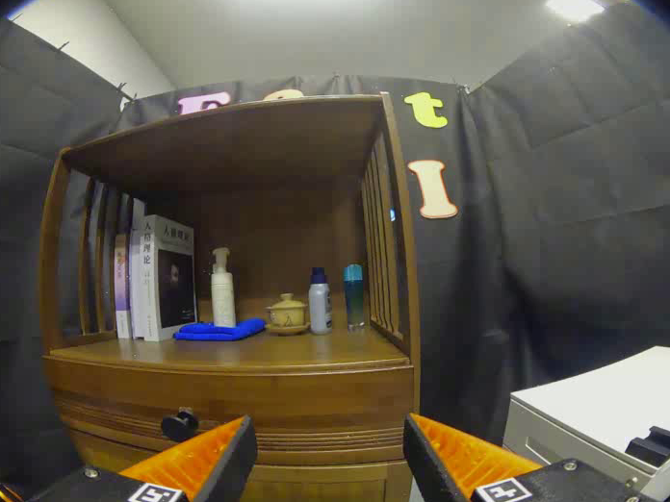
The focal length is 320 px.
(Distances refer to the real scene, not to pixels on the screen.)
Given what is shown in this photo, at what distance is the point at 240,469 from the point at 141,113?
5.979 ft

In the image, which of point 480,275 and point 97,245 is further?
point 480,275

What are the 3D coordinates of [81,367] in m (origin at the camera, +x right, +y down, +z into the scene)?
(-0.352, 0.171, 0.300)

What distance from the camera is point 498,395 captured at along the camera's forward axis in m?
1.02

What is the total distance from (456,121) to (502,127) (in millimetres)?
272

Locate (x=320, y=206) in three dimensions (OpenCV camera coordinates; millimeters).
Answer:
(-34, -120, 725)

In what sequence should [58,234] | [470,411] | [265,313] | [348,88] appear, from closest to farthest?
1. [58,234]
2. [265,313]
3. [470,411]
4. [348,88]

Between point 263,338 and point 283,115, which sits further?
point 263,338

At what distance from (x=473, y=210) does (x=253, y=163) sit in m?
0.99

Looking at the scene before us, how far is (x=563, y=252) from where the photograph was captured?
84.0 cm

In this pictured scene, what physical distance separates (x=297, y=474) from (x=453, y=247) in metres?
1.11

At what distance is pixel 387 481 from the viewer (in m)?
0.28

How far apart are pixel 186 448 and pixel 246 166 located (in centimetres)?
58.0

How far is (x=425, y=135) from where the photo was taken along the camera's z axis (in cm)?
135.6

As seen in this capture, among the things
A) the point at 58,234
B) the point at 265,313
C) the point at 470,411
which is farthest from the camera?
the point at 470,411

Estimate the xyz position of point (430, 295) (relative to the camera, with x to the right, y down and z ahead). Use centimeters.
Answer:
(37.0, 19.0, 116.3)

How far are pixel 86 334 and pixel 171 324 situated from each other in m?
0.18

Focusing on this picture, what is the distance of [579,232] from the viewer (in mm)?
785

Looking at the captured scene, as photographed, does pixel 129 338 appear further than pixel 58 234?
Yes

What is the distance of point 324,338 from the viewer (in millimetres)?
511

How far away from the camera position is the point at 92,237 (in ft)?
1.57

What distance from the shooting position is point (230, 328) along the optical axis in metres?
0.52

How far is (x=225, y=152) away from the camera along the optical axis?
516 millimetres
